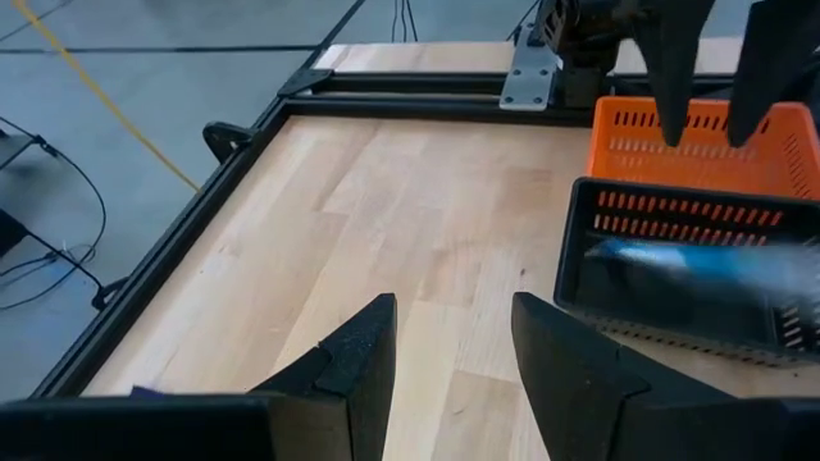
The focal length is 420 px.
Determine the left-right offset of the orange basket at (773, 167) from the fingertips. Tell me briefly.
It comes to 11.0 in to the right.

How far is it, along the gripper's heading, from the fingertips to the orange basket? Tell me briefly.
The orange basket: 9.2 in.

